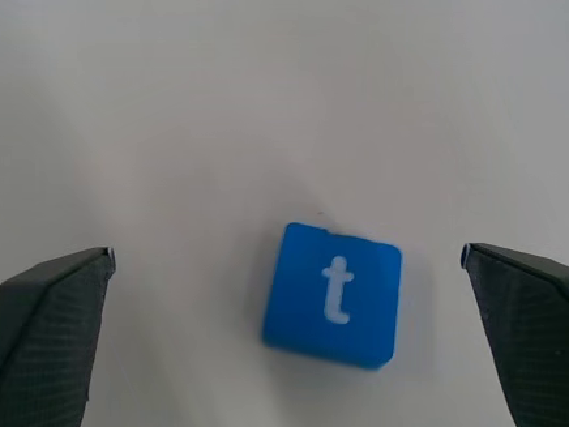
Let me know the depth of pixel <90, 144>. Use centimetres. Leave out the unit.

15

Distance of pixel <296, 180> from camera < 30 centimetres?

Yep.

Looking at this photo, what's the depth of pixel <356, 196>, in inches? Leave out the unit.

6

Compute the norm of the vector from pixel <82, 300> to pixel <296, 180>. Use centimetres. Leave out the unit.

8

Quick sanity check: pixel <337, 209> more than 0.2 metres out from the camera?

Nope.

